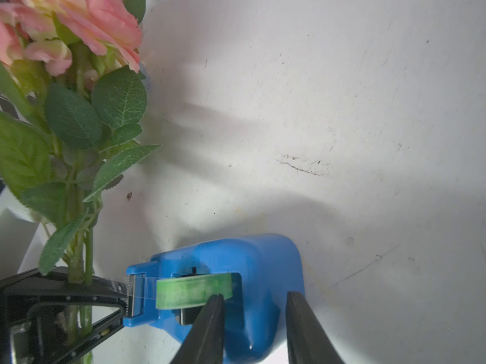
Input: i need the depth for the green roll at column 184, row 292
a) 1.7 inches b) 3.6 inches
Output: b
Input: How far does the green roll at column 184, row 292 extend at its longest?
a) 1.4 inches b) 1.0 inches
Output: a
